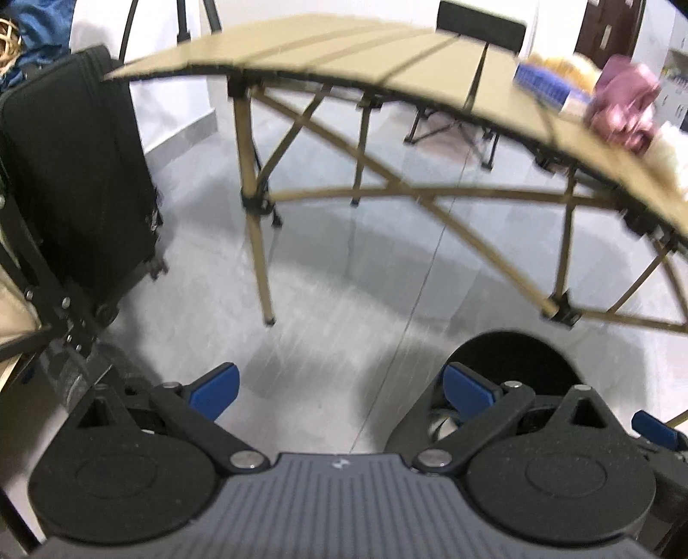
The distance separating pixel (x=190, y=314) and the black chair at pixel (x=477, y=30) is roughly 1377 mm.
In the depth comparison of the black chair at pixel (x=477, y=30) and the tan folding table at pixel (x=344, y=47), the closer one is the tan folding table.
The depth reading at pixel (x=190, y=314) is 620 mm.
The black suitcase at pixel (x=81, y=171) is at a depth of 367 mm.
